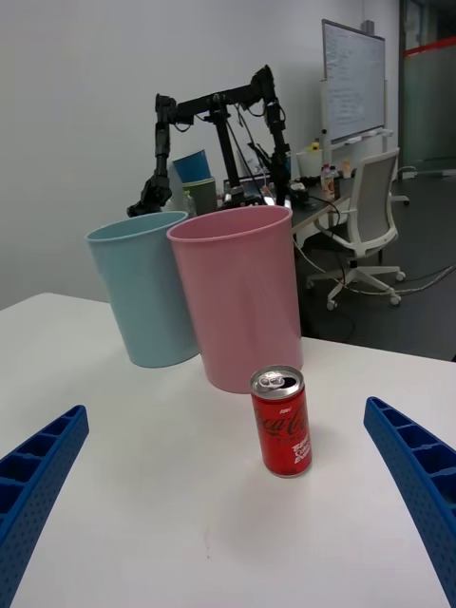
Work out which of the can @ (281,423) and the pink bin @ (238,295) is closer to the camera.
The can
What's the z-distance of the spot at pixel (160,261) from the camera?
0.54 m
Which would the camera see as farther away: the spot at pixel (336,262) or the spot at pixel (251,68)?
The spot at pixel (336,262)
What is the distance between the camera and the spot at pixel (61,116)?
1.63 m
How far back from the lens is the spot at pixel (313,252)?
3.34 m
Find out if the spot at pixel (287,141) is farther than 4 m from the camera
No
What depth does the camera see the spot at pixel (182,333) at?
0.60 m
